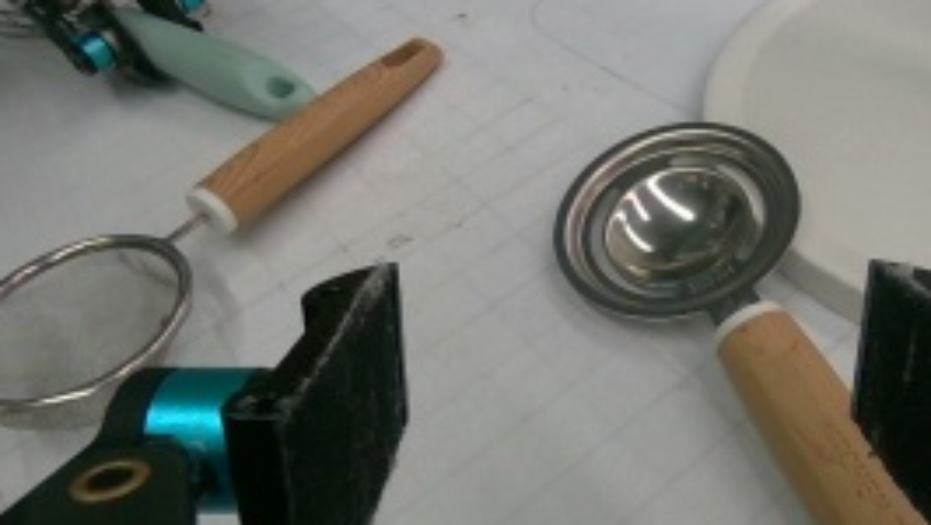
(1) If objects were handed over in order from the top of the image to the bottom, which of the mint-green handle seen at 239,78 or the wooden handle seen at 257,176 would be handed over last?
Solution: The wooden handle
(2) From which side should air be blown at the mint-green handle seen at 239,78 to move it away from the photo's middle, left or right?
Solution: Right
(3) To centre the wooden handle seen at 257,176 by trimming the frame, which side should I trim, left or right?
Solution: Right
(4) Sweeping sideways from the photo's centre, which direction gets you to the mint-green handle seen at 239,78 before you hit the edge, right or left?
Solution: Left
